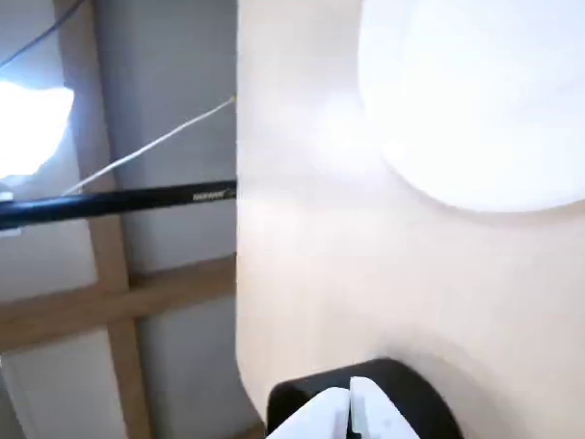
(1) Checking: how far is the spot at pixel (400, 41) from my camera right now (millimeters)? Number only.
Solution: 204
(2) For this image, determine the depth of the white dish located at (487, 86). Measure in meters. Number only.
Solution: 0.174
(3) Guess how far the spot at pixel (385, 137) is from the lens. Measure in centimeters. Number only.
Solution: 21.6
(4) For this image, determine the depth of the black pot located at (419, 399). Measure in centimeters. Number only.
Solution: 21.3
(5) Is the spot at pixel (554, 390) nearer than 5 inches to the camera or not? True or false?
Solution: false
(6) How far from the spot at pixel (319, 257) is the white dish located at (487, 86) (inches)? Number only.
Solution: 6.5
